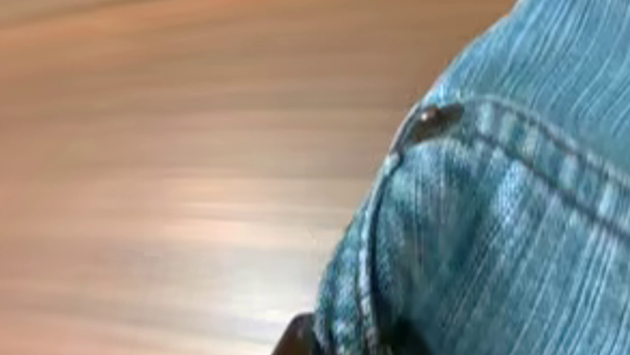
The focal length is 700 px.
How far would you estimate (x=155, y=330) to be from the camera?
0.426 metres

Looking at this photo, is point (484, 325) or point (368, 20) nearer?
point (484, 325)

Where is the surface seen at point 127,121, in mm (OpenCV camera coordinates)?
(-129, -40, 494)

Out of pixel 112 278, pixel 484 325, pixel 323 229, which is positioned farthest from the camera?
pixel 112 278

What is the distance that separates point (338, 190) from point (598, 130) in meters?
0.170

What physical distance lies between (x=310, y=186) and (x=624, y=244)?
0.651ft

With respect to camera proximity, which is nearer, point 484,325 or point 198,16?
point 484,325

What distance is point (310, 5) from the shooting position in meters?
0.431

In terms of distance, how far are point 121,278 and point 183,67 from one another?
0.142 meters

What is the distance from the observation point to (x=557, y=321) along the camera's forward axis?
22.3cm

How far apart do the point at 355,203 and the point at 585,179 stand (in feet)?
0.517

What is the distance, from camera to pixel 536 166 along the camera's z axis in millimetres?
239

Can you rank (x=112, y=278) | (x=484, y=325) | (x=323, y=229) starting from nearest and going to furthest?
(x=484, y=325) → (x=323, y=229) → (x=112, y=278)

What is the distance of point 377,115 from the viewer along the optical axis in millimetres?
381

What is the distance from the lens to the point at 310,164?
39.8 cm

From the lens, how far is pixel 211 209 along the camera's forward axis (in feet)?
1.403

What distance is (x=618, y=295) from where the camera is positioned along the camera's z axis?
0.726ft

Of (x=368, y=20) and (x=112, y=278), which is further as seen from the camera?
(x=112, y=278)

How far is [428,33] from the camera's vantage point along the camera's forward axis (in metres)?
0.377

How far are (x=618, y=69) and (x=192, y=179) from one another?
27.7cm

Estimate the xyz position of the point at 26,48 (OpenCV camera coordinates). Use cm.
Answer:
(-24.0, -10.9, 59.1)

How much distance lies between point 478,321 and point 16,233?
0.398m

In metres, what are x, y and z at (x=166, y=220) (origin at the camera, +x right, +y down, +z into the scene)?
(-0.091, 0.025, 0.446)
